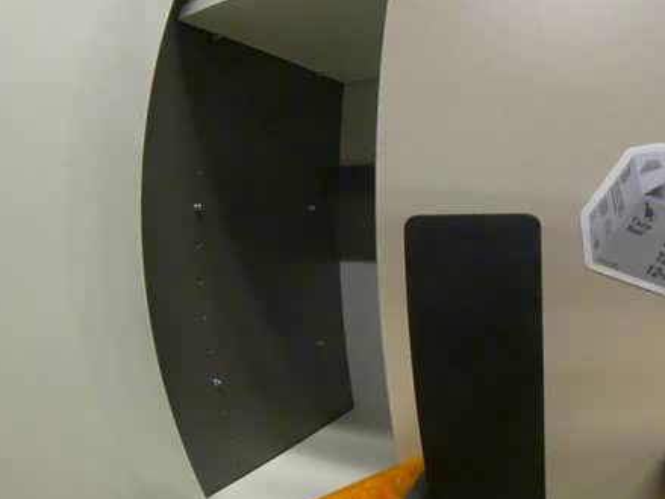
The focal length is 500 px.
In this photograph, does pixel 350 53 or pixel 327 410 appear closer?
pixel 350 53

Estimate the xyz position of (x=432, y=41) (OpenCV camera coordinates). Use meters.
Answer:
(0.027, -0.075, 0.141)

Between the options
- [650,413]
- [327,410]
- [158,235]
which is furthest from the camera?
[327,410]

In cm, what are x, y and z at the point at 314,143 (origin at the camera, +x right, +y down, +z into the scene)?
(-2.6, -13.4, 55.1)

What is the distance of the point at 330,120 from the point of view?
575 millimetres

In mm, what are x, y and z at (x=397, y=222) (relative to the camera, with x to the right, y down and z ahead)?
(20, -10, 150)

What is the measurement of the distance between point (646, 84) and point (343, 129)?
0.503 meters

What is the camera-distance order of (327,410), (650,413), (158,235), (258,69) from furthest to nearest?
(327,410), (258,69), (158,235), (650,413)

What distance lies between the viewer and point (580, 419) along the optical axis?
0.429 ft

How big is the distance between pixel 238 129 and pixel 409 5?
1.057 ft

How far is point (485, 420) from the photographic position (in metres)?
0.122

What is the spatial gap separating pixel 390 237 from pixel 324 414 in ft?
1.548

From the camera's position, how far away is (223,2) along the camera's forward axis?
328mm

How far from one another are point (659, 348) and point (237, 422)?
40.3 cm

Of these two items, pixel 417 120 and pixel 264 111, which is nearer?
pixel 417 120

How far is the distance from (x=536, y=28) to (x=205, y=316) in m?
0.366

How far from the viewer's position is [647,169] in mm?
114

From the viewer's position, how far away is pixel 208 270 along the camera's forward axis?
16.57 inches

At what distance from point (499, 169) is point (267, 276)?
1.244 ft

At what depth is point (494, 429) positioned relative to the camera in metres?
0.121

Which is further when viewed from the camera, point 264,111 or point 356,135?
point 356,135

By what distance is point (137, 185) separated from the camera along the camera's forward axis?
0.341m

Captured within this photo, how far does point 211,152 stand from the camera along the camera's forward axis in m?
0.416
